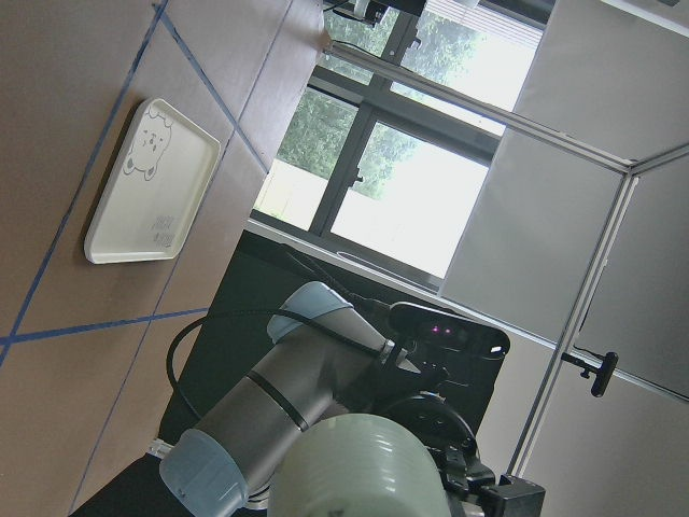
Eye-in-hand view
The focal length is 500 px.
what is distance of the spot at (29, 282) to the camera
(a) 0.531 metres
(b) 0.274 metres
a
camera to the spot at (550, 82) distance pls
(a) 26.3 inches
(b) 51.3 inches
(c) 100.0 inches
c
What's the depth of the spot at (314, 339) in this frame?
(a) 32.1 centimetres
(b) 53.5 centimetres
b
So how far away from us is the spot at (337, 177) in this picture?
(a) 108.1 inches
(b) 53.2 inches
a
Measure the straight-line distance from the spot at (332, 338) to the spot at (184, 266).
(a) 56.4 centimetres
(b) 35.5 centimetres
a
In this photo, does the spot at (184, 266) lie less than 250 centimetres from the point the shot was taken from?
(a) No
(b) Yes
b
